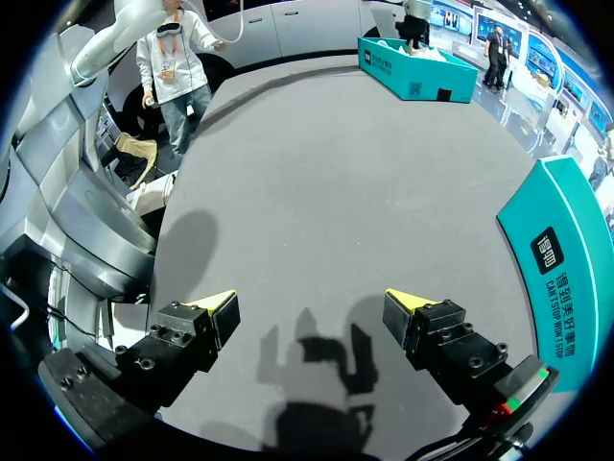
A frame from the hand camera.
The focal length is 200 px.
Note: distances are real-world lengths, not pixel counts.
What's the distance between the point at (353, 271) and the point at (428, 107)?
0.510 meters
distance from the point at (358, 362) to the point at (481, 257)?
0.227 meters
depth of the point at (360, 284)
0.234 meters
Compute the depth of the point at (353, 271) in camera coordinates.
0.244 meters
